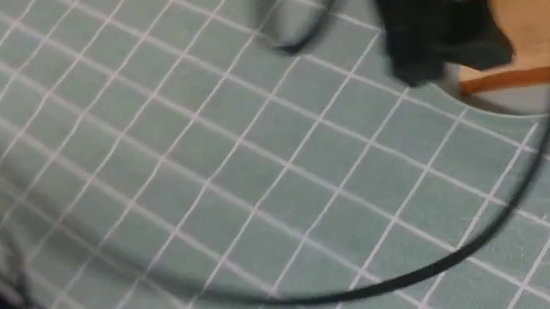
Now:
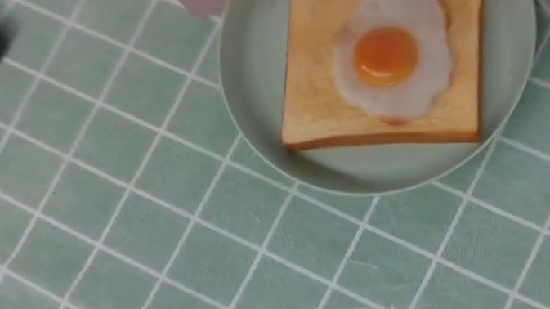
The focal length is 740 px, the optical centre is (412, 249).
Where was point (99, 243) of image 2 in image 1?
[288, 163]
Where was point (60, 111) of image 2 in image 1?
[266, 61]
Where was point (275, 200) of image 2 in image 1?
[443, 127]
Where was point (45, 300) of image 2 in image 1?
[237, 210]
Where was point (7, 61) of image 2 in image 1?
[227, 25]
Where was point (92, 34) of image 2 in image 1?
[298, 2]
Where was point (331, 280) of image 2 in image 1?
[488, 194]
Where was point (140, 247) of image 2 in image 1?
[322, 167]
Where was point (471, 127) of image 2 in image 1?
out of view
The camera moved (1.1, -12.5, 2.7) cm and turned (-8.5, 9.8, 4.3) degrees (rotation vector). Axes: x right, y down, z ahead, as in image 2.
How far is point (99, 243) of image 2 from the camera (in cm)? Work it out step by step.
Match in image 1: (288, 163)
Lens distortion: small
Without the rotation = (288, 163) rotated by (8.5, -9.8, -4.3) degrees = (136, 57)
Disparity in y = 57 - 243 = -186 px
Pixels from centre = 57 - 249 = -192 px
Depth = (focal length * move down - pixels from centre * move ahead) / disparity = (740 * (-12.5) - (-192) * 2.7) / (-186) = (-9250 - (-518.4)) / (-186) = -8731.6 / (-186) = 46.9 cm
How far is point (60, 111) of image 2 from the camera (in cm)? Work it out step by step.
Match in image 1: (266, 61)
Lens distortion: small
Without the rotation = (266, 61) rotated by (8.5, -9.8, -4.3) degrees = (97, -57)
Disparity in y = -57 - 111 = -168 px
Pixels from centre = -57 - 249 = -306 px
Depth = (focal length * move down - pixels from centre * move ahead) / disparity = (740 * (-12.5) - (-306) * 2.7) / (-168) = (-9250 - (-826.2)) / (-168) = -8423.8 / (-168) = 50.1 cm
